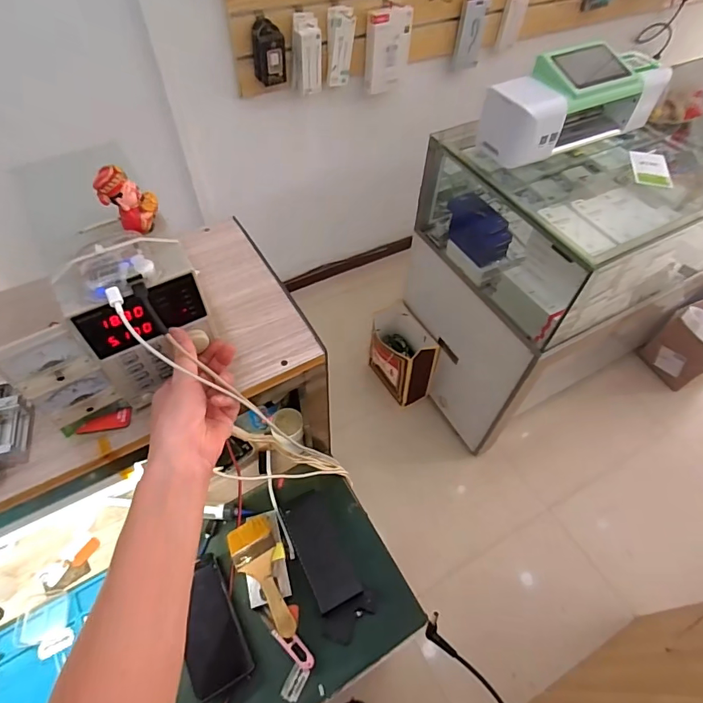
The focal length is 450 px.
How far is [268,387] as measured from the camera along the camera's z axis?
535mm

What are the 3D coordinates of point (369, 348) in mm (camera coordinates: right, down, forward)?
(70, -12, 1748)

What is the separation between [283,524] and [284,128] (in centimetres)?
126.1

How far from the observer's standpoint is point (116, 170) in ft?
1.243

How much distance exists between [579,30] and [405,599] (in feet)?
6.558

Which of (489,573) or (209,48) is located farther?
(489,573)

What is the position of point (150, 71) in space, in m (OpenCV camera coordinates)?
(-0.536, -0.747, 1.194)

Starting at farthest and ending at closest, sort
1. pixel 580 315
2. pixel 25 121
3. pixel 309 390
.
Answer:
pixel 25 121
pixel 580 315
pixel 309 390

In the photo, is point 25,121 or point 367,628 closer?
point 367,628

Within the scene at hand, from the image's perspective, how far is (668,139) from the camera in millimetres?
1496

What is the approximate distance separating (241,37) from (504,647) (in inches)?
72.91

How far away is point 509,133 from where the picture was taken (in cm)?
97.5

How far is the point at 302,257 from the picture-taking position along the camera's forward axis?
1.847m

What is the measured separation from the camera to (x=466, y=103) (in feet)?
5.483

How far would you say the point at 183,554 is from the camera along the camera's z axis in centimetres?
36.2

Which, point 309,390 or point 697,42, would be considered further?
point 697,42

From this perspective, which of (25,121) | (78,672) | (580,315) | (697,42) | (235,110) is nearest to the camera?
(78,672)

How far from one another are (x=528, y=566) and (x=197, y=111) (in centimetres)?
170.5

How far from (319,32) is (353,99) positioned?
0.897 ft

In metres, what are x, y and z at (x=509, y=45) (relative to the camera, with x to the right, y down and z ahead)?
(0.568, -1.099, 1.607)

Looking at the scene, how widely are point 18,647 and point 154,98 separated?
127.9cm

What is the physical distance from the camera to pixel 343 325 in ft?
5.746

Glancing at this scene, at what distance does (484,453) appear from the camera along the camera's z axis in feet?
5.100
